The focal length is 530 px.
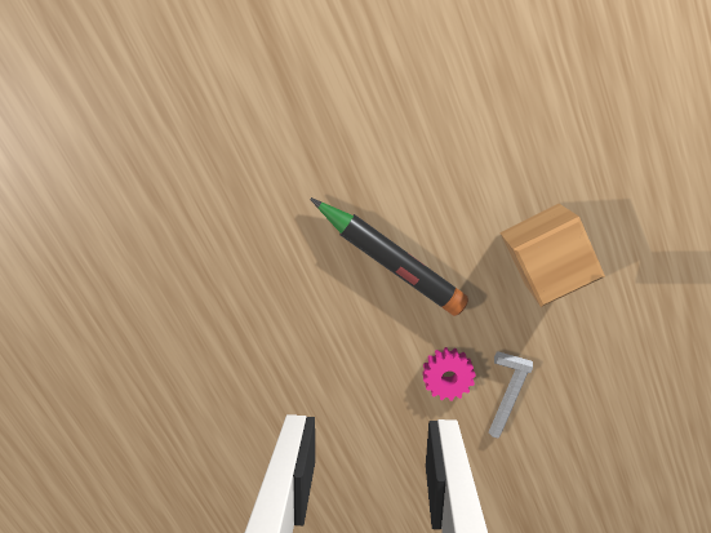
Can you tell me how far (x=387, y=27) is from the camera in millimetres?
216

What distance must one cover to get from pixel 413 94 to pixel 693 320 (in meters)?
0.17

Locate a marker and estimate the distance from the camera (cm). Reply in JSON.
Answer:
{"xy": [395, 258], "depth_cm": 23.5}

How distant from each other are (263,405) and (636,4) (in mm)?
249

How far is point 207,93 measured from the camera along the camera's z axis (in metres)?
0.23

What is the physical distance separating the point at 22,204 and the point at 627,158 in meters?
0.27

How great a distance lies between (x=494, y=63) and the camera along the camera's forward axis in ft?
0.71

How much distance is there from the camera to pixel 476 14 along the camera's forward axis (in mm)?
212

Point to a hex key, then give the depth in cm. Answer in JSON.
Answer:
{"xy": [511, 390], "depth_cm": 25.9}

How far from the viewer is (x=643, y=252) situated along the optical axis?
23.9 cm

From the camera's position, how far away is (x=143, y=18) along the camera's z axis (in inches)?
8.70

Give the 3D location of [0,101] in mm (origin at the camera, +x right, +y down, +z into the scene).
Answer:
(-150, -70, 235)

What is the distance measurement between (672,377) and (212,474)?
0.24 meters

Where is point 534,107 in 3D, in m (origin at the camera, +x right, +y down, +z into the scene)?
(0.077, -0.068, 0.222)

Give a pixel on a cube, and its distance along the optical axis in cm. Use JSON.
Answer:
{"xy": [552, 254], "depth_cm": 21.2}

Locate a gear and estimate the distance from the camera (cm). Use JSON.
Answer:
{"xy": [452, 382], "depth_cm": 25.9}

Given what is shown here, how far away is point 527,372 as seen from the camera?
0.26 metres

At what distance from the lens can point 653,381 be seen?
0.26m
